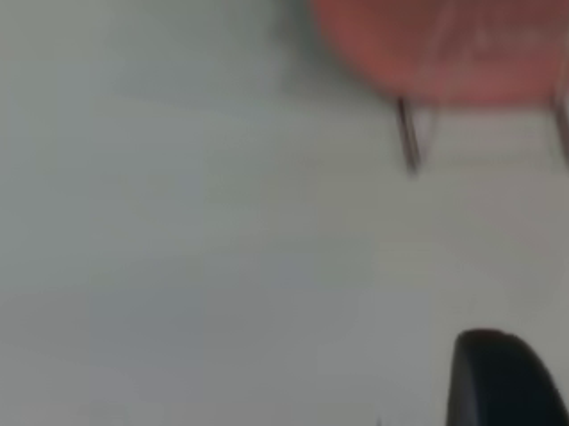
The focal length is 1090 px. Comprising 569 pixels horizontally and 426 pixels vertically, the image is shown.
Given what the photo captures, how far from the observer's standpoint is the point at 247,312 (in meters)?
0.55

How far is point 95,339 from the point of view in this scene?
537 millimetres

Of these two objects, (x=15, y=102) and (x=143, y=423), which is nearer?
(x=143, y=423)

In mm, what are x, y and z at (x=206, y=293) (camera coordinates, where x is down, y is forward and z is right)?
(41, 551, -40)

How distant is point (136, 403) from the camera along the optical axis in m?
0.52

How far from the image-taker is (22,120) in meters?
0.60

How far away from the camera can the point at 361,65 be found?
58.1 centimetres

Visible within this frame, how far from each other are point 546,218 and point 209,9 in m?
0.23

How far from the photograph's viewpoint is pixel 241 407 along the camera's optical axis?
20.59 inches

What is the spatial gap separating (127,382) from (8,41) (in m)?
0.22

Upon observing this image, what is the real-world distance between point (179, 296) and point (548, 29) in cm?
23.3

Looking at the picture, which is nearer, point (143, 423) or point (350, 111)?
point (143, 423)

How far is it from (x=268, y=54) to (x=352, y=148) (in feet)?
0.26

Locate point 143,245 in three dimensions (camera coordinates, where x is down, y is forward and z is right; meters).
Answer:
(0.017, 0.563, -0.073)

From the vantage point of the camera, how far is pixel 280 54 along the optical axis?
0.62 metres

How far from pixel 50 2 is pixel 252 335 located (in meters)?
0.24

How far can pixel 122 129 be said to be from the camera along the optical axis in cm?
59.7

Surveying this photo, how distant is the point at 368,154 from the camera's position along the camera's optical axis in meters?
0.59

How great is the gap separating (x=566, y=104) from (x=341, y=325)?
0.18 m

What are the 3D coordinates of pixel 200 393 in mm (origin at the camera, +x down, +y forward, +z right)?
(86, 526, -40)
